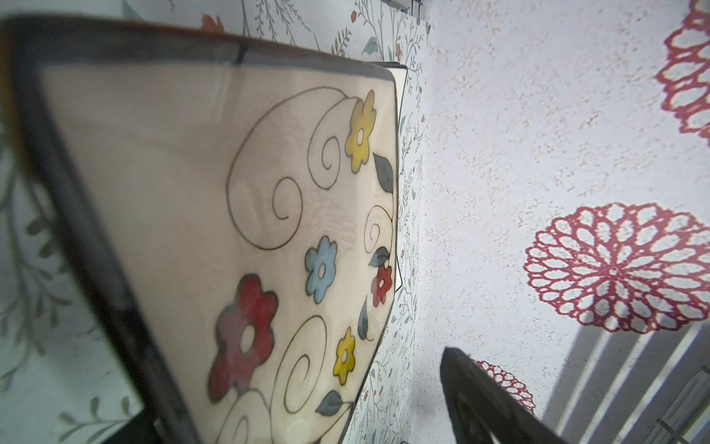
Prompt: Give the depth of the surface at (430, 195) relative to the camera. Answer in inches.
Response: 19 inches or so.

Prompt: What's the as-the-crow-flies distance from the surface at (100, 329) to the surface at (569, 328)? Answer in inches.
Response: 24 inches

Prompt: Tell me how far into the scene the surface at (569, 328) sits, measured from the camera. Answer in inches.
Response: It's about 17 inches away.

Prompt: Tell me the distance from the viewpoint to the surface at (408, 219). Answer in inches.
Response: About 15 inches from the camera.

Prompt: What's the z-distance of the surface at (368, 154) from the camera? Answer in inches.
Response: I'd estimate 7 inches.

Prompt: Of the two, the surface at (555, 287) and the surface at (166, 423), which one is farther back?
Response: Farther: the surface at (555, 287)

